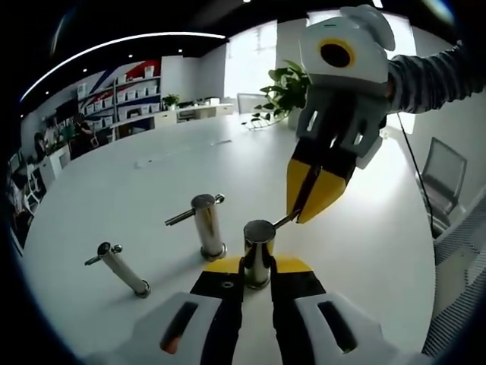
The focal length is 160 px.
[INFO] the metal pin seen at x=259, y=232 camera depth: 0.096 metres
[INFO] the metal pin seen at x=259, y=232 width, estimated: 0.017 metres
